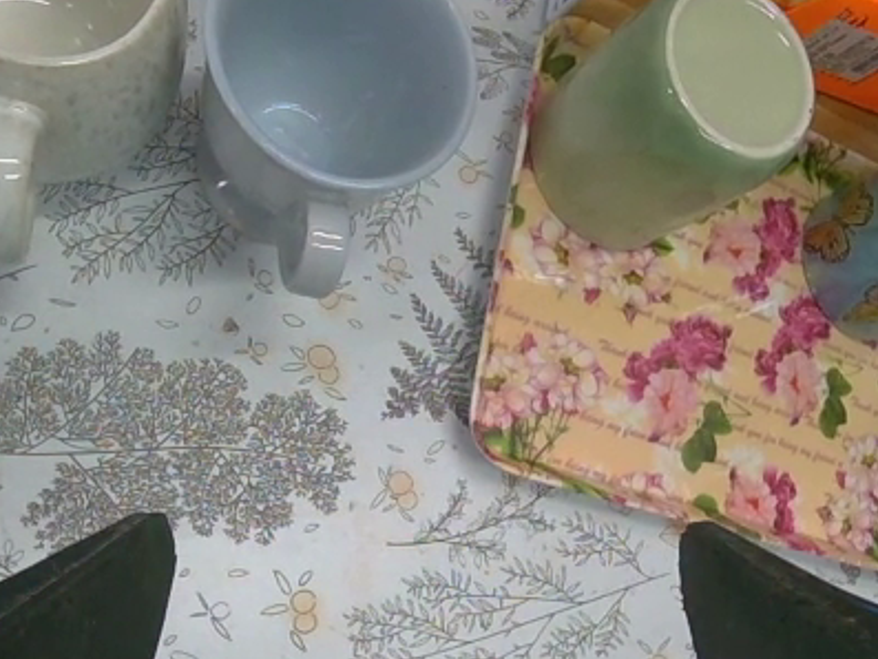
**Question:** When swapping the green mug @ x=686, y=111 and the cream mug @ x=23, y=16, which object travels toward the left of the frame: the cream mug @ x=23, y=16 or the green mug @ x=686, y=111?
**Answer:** The green mug.

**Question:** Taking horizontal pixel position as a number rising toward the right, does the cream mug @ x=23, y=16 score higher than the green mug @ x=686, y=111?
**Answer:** No.

